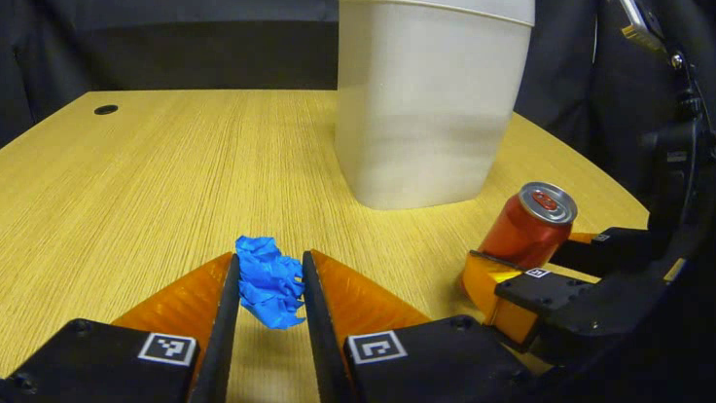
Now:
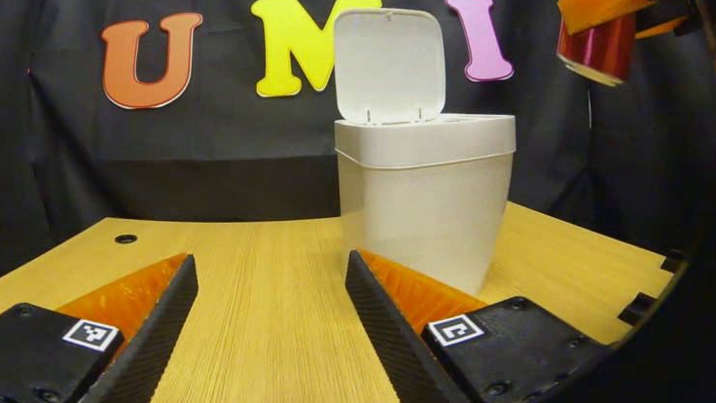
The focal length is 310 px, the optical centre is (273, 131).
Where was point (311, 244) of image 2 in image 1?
[302, 113]
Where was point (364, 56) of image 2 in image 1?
out of view
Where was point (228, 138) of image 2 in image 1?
[219, 4]
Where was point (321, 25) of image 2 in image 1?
out of view
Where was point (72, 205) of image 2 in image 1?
[53, 83]
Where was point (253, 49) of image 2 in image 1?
out of view
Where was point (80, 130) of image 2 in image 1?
[64, 6]
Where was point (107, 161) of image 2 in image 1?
[91, 33]
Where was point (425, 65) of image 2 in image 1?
out of view
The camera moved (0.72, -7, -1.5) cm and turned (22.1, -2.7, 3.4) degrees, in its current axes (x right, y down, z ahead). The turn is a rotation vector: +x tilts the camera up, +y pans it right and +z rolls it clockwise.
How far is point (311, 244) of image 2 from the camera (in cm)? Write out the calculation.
In image 1: (302, 113)
Lens distortion: too large to triangulate
Estimated depth ~ 54.3 cm
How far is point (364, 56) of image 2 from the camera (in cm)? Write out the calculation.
In image 1: out of view, so can't triangulate
Estimated depth ~ 41.9 cm
